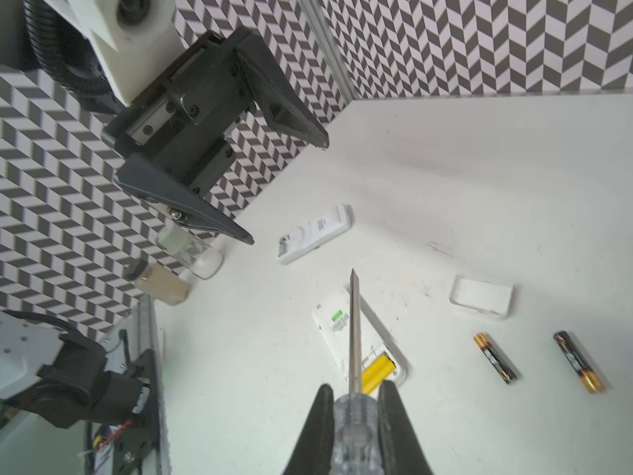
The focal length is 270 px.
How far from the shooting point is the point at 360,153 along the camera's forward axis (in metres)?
0.572

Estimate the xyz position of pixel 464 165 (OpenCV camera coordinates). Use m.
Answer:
(0.224, -0.101, 0.379)

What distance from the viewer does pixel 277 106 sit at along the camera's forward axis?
0.222m

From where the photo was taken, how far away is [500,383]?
0.198 meters

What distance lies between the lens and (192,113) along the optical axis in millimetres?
195

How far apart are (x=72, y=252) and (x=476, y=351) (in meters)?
0.814

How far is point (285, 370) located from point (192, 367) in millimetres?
194

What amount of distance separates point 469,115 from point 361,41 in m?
0.331

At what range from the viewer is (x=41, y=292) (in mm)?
656

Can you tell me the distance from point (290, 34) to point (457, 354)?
77.7 centimetres

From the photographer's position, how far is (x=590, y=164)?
27.2 cm

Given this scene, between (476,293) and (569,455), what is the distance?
0.132m

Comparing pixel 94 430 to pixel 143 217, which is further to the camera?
pixel 143 217

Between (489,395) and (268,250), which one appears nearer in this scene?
(489,395)

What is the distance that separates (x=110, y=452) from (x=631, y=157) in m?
0.770

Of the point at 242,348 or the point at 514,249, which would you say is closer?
the point at 514,249

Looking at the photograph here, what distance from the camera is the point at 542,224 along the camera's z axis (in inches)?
10.19

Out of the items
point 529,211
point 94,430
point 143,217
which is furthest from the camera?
point 143,217

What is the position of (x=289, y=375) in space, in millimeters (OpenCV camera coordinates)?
(-32, 161, 324)

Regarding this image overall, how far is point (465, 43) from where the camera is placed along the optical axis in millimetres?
437

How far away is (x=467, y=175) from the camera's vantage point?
364 mm

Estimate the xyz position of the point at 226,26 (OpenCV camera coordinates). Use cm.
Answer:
(-19.6, -44.2, 64.9)

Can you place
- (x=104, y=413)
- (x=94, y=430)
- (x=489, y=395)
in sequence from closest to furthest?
(x=489, y=395), (x=104, y=413), (x=94, y=430)
